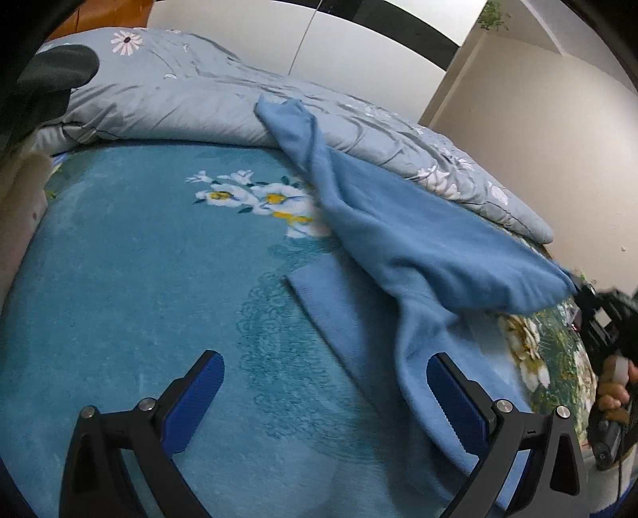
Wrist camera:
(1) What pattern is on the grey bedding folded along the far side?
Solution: white flowers
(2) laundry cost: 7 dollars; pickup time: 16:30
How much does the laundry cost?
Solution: The laundry costs 7 dollars.
(3) Distance of the rolled grey flowered duvet at x=199, y=99 from the lens (centimetres)?
Solution: Relative to the camera, the rolled grey flowered duvet at x=199, y=99 sits at a depth of 29.7 cm.
(4) From the camera, how far is pixel x=191, y=188 (centimetres)?
Solution: Measured from the camera, pixel x=191, y=188 is 23.9 cm away.
(5) Which object has the greater depth, pixel x=117, y=287 or the floral blanket at x=139, y=259?
Solution: Given pixel x=117, y=287 and the floral blanket at x=139, y=259, the farther one from the lens is the floral blanket at x=139, y=259.
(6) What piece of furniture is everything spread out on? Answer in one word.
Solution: Bed
(7) which one is more distant pixel x=240, y=371 or pixel x=339, y=316
Solution: Of the pair pixel x=240, y=371 and pixel x=339, y=316, the one farther out is pixel x=339, y=316.
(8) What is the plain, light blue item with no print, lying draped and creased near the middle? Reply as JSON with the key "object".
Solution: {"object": "cloth"}
